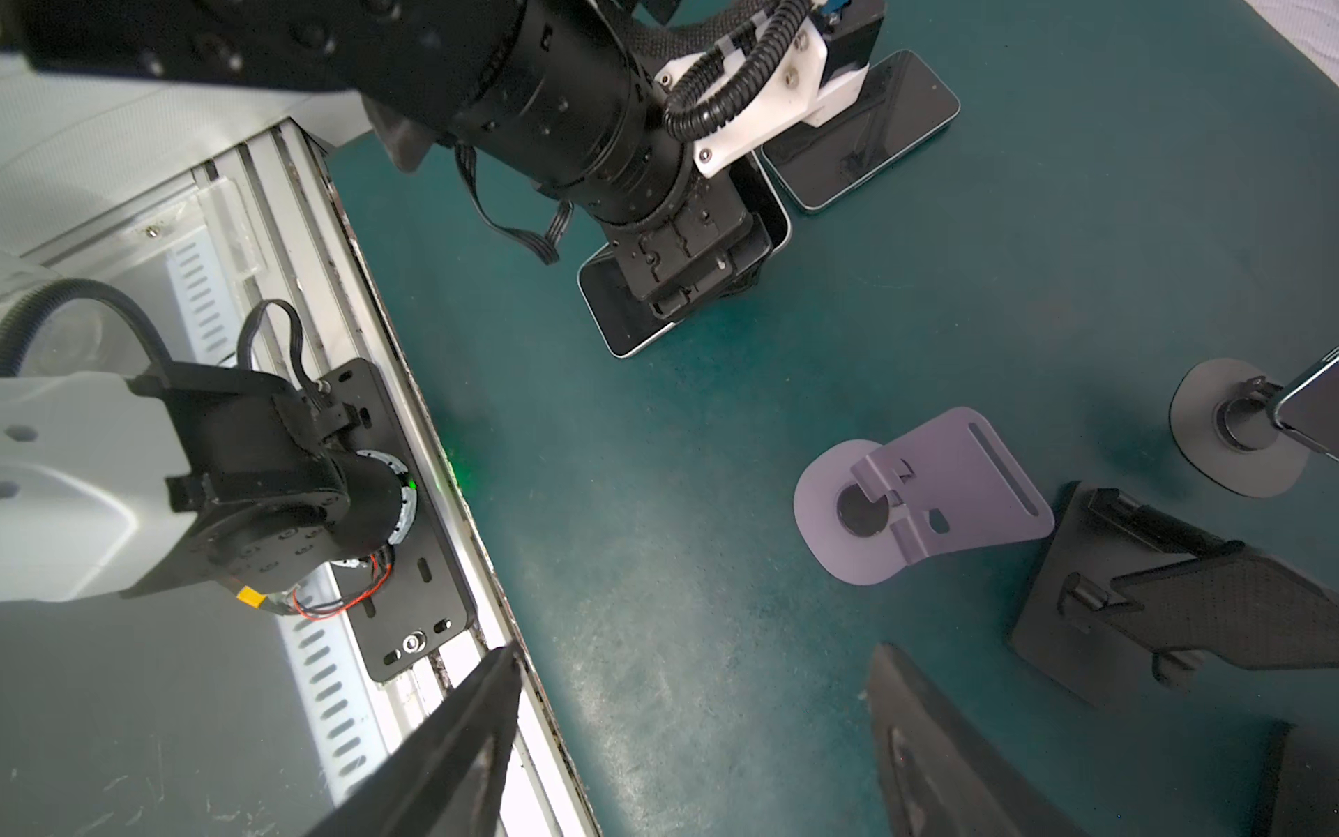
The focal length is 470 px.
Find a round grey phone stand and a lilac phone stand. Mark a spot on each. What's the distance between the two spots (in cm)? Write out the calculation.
Round grey phone stand: pixel (1229, 440), depth ≈ 30.6 cm
Lilac phone stand: pixel (936, 492), depth ≈ 23.2 cm
Offset in the image plane ≈ 23.2 cm
Depth offset = 30.6 - 23.2 = 7.4 cm
Straight-line distance = sqrt(offset in the image plane^2 + depth offset^2) = sqrt(23.2^2 + 7.4^2) = 24.4 cm
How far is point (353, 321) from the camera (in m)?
0.36
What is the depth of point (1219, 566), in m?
0.20
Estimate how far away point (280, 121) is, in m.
0.39
